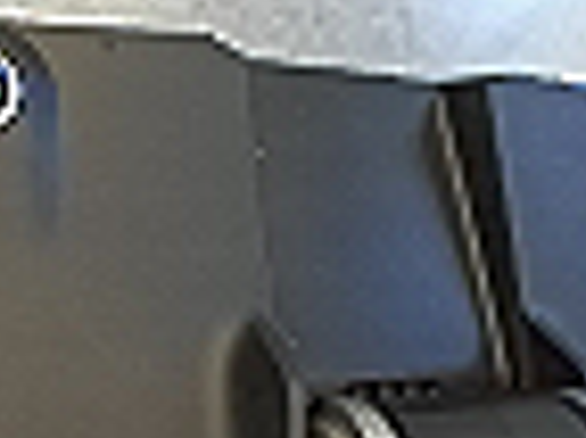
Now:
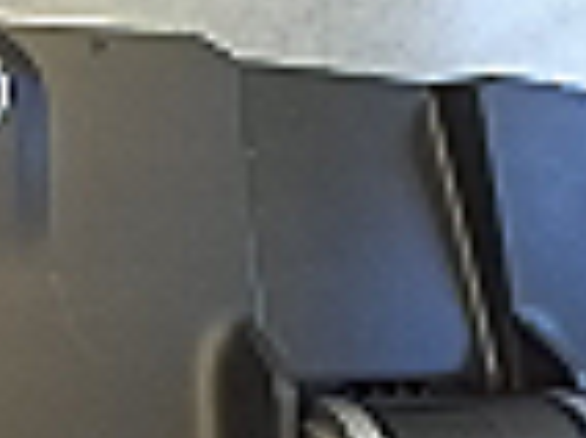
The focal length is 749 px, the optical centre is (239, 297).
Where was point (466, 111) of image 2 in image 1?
[474, 110]
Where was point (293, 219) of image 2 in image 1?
[302, 218]
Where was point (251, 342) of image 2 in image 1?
[263, 341]
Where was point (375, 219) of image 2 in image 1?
[384, 217]
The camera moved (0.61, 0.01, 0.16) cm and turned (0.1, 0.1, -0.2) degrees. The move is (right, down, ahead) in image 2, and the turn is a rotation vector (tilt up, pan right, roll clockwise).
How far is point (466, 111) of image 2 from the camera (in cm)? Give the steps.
Same point in image 1: (474, 110)
Lens distortion: small
Without the rotation = (474, 110) rotated by (-0.1, -0.1, 0.2) degrees = (473, 112)
Parallax in x = 473 - 466 = 7 px, too small to triangulate
Estimated depth ≈ 56.9 cm
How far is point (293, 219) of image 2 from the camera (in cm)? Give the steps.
Same point in image 1: (302, 218)
Lens distortion: small
Without the rotation = (302, 218) rotated by (-0.1, -0.1, 0.2) degrees = (301, 220)
Parallax in x = 301 - 293 = 8 px, too small to triangulate
Estimated depth ≈ 52.1 cm
